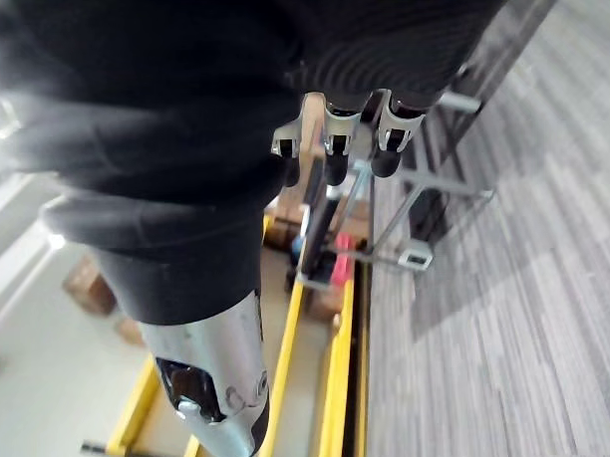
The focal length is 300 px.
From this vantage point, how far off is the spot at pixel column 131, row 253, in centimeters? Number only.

6.6

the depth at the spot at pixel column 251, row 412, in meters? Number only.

0.140

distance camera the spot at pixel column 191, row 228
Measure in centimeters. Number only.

5.4

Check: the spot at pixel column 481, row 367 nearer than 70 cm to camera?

no

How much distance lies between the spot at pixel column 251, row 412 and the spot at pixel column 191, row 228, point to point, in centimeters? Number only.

12.3

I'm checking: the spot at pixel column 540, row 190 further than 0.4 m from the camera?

yes

